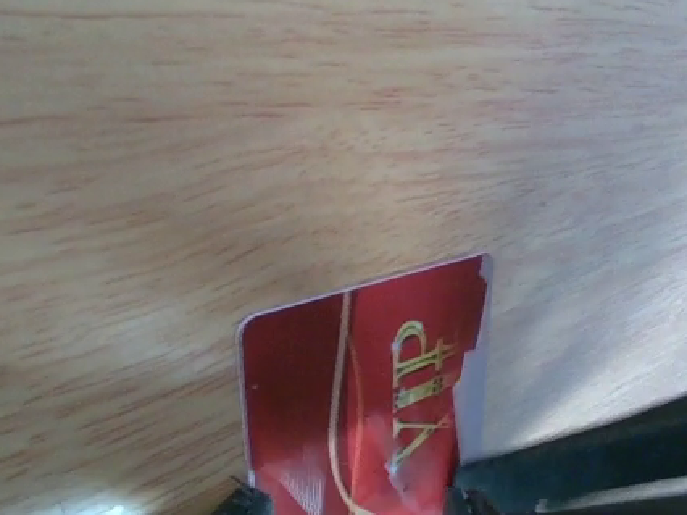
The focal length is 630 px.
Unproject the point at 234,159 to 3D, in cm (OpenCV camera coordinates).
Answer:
(-1.4, -1.2, 8.0)

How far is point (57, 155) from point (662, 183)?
0.451 ft

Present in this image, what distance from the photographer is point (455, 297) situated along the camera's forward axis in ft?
0.370

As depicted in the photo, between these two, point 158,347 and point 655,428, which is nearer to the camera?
point 158,347

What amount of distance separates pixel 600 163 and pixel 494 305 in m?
0.041

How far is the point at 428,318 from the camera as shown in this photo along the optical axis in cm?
10.9

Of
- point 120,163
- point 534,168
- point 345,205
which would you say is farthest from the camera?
point 534,168

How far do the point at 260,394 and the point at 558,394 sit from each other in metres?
0.083

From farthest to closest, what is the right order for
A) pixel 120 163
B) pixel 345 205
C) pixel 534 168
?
pixel 534 168
pixel 345 205
pixel 120 163

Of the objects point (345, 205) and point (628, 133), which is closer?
point (345, 205)

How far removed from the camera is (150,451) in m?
0.081

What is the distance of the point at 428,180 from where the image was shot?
102mm

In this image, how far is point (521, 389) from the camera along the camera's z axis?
5.28 inches

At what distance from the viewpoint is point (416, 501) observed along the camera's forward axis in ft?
0.391

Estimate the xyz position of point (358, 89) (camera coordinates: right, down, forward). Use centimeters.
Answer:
(0.2, -2.3, 9.0)

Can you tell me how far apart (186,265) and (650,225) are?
122mm

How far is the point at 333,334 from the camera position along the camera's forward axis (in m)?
0.096

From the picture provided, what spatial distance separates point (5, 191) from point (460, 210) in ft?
0.230

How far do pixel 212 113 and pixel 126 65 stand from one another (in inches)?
0.44

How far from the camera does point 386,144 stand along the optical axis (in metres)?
0.095

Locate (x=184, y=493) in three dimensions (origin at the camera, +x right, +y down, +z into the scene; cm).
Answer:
(-2.2, 3.3, 8.6)

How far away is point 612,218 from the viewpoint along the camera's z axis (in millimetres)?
142

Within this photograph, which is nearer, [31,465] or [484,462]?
[31,465]
